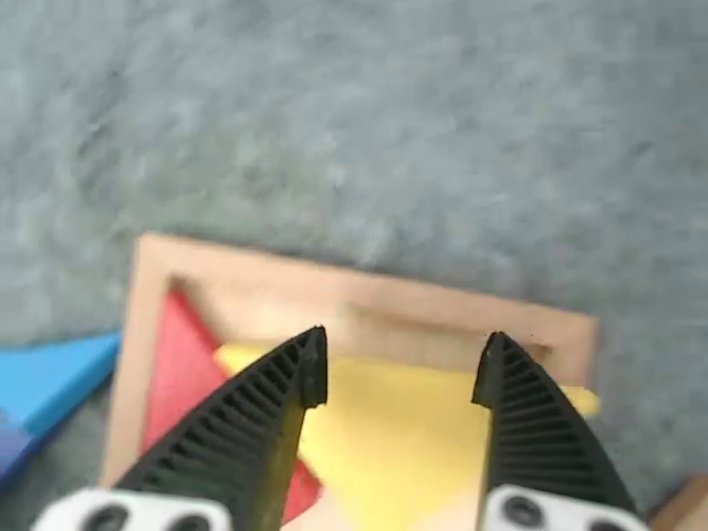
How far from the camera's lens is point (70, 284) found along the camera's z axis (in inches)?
6.08

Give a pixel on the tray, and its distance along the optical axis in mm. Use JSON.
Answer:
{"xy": [365, 291], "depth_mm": 136}

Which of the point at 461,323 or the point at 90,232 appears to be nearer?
the point at 461,323

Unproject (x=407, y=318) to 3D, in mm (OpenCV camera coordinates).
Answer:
(16, 16, 135)

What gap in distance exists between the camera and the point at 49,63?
0.150 meters

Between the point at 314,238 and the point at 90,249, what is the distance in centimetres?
7.0

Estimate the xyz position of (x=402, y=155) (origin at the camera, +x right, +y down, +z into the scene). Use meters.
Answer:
(0.015, -0.030, 0.144)

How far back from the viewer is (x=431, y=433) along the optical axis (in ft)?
0.450

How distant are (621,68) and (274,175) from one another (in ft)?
0.331

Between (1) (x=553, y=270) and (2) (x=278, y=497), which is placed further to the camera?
(1) (x=553, y=270)

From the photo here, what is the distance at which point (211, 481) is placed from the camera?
80mm

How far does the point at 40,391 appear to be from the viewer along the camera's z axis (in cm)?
14.0

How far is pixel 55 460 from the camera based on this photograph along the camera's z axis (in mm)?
154

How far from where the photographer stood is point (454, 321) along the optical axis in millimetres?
133

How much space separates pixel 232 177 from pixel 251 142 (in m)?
0.012

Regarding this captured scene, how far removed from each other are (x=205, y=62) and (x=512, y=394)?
0.122 m

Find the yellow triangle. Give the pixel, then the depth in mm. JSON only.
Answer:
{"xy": [398, 433], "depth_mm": 138}

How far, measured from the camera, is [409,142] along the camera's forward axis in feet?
0.470

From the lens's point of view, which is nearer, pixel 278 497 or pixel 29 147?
pixel 278 497
